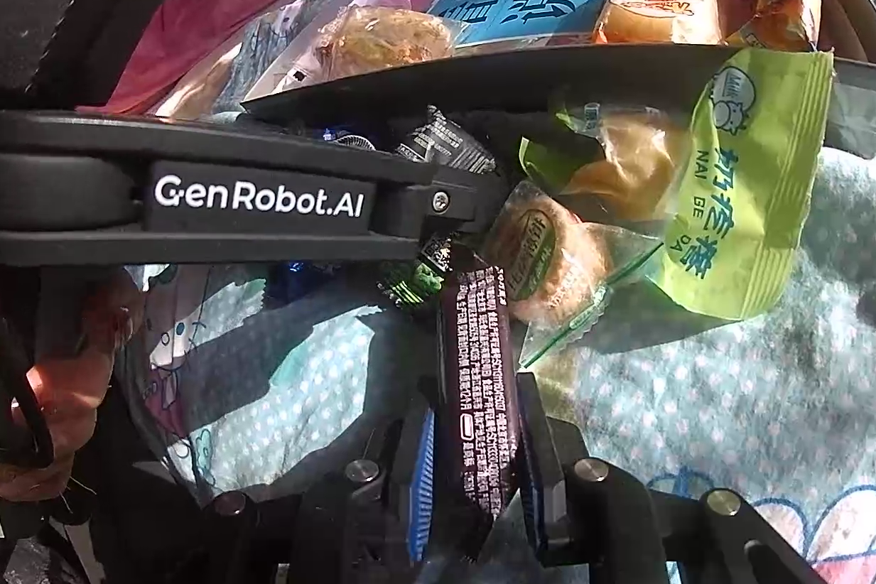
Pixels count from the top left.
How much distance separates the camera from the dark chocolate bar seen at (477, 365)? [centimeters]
10.5 cm
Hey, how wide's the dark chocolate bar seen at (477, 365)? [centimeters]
1.9 cm
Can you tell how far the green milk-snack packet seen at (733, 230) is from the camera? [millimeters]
98 mm
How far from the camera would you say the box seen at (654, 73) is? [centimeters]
11.2 cm
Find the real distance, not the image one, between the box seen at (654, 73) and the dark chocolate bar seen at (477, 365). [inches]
3.8 in
